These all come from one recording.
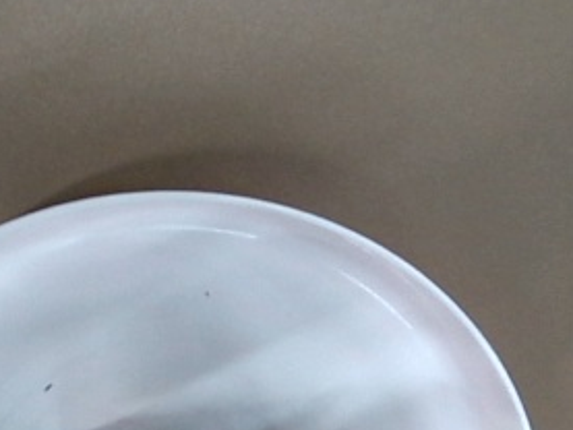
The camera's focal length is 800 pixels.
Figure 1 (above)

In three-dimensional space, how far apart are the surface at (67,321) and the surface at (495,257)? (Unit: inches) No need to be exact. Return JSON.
{"estimate_in": 4}
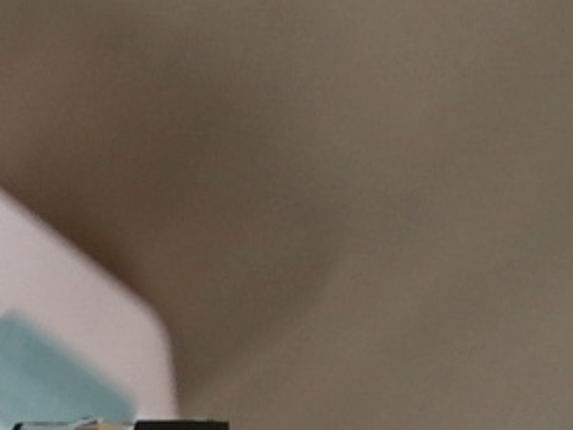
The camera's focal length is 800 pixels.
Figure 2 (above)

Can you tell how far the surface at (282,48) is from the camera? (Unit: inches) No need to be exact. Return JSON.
{"estimate_in": 15}
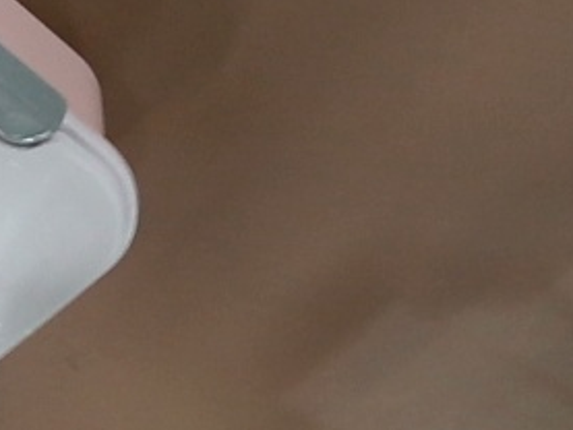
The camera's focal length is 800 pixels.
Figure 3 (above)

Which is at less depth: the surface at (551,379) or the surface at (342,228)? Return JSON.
{"estimate": "surface at (342,228)"}
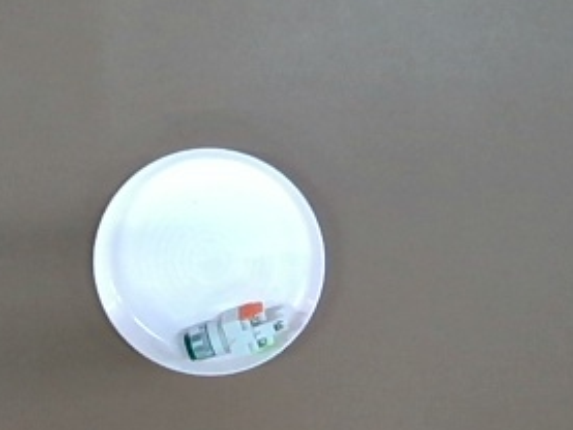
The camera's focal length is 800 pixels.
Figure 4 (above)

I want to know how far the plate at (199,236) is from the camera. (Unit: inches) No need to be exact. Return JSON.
{"estimate_in": 26}
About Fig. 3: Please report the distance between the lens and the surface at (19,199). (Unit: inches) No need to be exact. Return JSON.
{"estimate_in": 16}
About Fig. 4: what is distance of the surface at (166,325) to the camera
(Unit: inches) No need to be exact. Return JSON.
{"estimate_in": 26}
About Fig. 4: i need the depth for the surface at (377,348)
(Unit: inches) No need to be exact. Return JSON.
{"estimate_in": 27}
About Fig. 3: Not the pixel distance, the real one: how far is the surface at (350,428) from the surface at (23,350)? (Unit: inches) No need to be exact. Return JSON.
{"estimate_in": 13}
